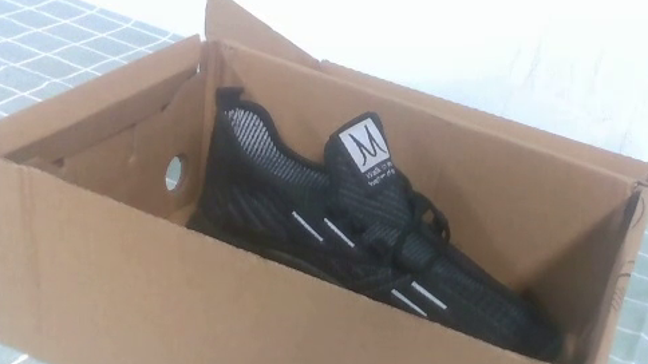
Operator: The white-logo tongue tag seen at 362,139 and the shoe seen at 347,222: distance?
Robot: 0.052 m
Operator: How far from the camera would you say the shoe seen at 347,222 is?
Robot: 0.504 m
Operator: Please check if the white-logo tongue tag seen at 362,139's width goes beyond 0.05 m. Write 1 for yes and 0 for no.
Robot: 0
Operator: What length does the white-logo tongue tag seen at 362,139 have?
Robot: 0.037 m
